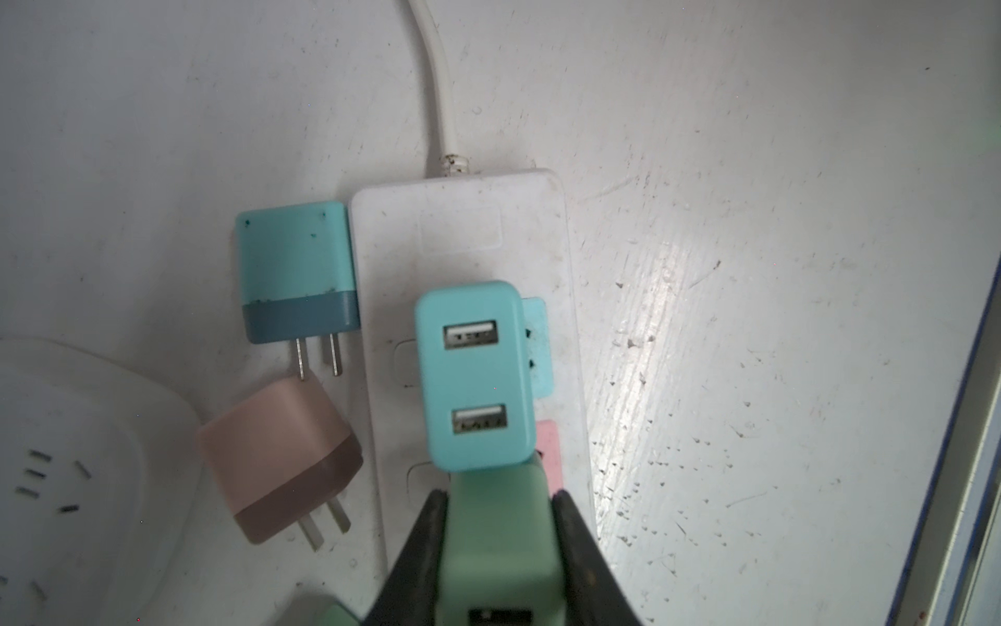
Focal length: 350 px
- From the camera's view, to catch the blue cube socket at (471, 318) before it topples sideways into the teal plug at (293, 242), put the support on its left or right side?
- Left
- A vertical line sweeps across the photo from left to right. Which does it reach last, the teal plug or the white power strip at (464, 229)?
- The white power strip
